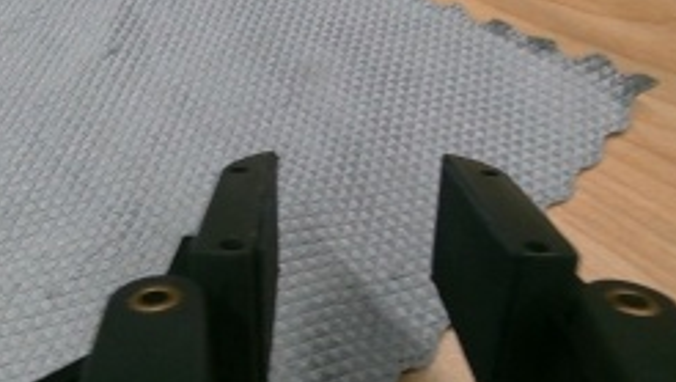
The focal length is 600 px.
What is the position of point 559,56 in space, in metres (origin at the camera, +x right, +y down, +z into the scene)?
(0.060, -0.037, 0.164)

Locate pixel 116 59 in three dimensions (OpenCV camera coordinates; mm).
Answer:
(-62, -37, 163)

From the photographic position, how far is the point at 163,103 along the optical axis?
0.155 metres

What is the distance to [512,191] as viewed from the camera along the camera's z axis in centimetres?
8.9

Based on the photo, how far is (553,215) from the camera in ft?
0.459

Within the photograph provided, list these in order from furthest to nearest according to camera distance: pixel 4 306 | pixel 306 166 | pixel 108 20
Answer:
pixel 108 20, pixel 306 166, pixel 4 306

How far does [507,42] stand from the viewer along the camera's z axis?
0.168m

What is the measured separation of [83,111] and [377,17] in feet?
0.282

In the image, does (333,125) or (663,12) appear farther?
(663,12)

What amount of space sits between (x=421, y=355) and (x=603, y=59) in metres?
0.095

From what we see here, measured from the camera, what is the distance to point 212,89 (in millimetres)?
158

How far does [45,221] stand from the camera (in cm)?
13.5

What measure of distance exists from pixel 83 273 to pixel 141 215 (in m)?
0.018

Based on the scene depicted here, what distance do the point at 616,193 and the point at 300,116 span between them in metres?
0.078

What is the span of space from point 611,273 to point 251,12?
0.386 feet

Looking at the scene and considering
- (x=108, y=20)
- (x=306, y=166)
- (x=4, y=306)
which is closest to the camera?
(x=4, y=306)

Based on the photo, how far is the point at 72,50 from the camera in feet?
0.540

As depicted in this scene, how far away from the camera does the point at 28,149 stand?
14.6 cm

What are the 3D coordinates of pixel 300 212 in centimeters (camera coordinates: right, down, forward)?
(-0.9, 0.5, 13.8)

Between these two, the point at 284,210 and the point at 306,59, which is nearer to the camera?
the point at 284,210

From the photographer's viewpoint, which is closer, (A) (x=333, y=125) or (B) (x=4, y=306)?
(B) (x=4, y=306)

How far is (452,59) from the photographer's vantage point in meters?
0.165

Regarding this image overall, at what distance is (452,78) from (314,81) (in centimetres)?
3.7
